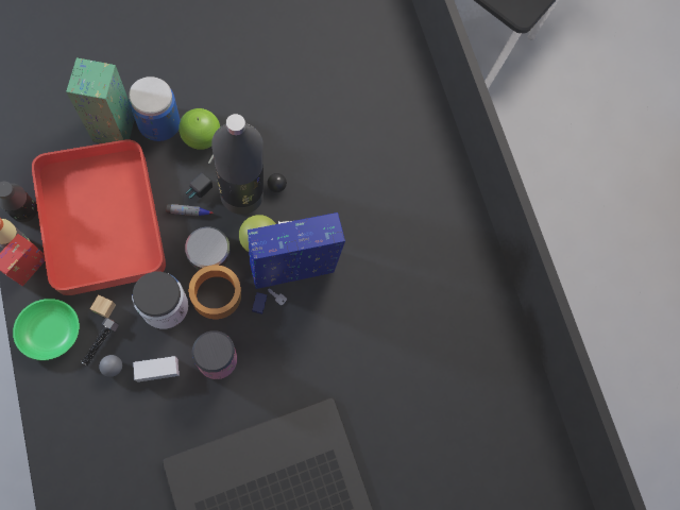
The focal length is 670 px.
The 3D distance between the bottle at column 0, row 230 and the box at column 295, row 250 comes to 0.52 metres.
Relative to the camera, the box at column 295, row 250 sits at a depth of 1.15 metres.
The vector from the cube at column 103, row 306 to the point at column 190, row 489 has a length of 0.37 metres.
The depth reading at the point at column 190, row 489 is 1.21 metres.
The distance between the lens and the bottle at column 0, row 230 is 1.19 metres.
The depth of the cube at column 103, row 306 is 1.27 metres.
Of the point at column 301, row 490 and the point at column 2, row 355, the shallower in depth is the point at column 301, row 490.
